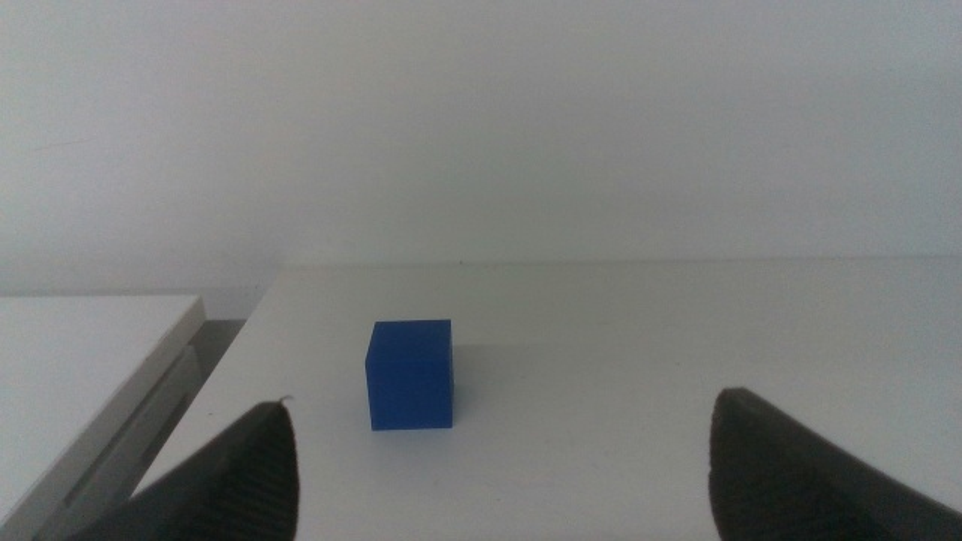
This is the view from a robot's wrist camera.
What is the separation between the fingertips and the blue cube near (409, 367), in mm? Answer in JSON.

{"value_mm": 290}

